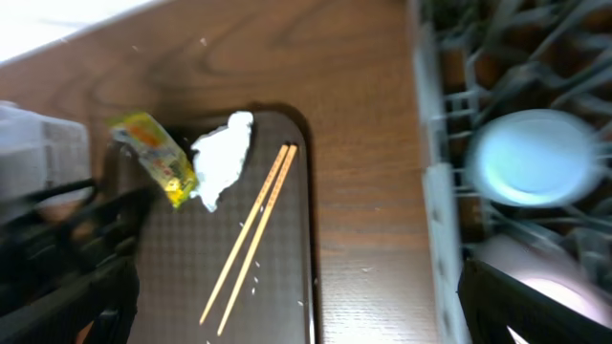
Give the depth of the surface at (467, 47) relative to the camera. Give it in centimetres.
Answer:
27.5 centimetres, roughly.
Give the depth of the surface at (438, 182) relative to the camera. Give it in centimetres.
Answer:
20.3 centimetres, roughly.
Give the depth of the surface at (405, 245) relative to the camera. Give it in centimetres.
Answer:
30.3 centimetres, roughly.
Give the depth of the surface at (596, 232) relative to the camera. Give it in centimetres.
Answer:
23.7 centimetres, roughly.
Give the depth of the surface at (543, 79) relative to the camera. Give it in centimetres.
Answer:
25.4 centimetres, roughly.
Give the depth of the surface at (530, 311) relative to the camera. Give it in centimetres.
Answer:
6.2 centimetres, roughly.
